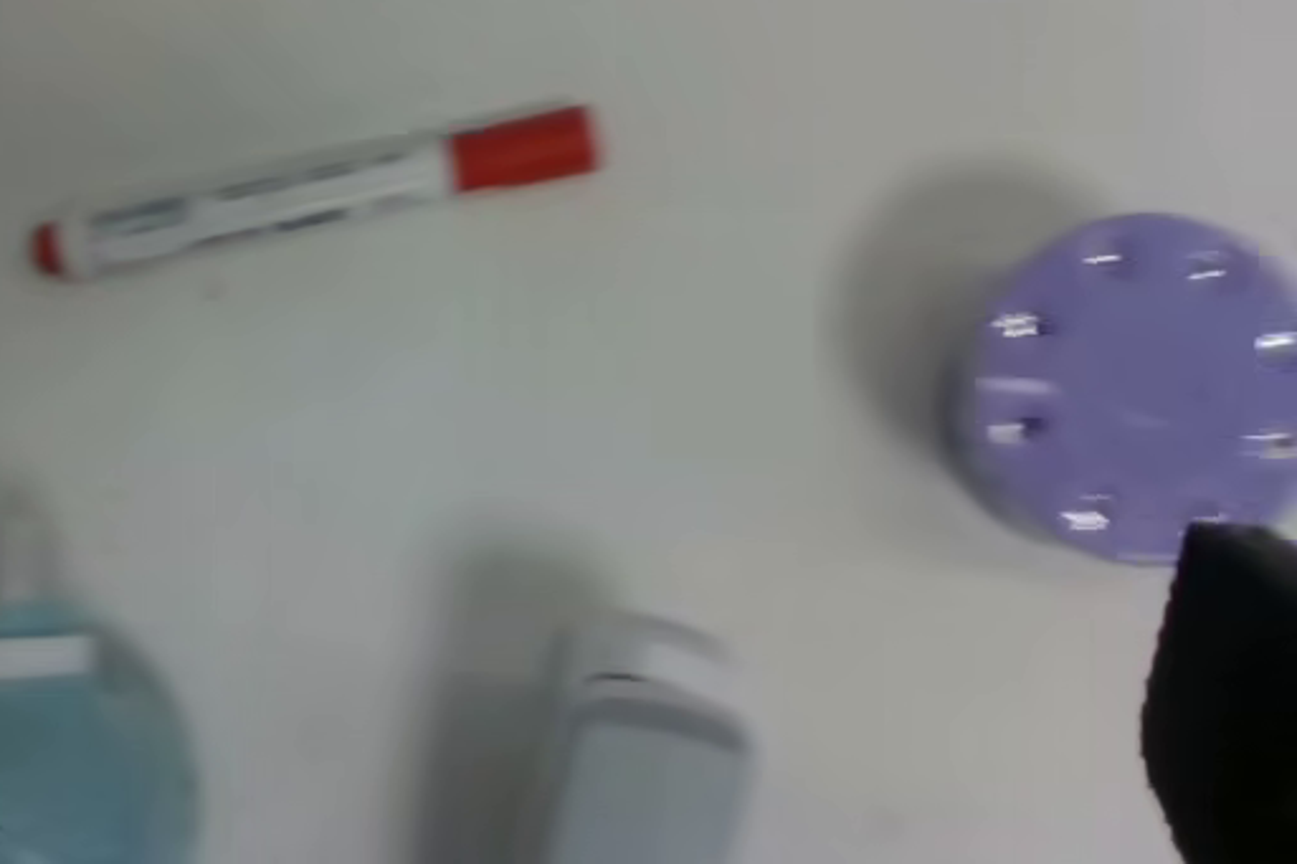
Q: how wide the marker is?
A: Around 0.7 in
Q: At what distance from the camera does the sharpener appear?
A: Around 13.1 in
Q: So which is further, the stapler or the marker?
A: The marker
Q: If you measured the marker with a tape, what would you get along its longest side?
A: Around 5.5 in
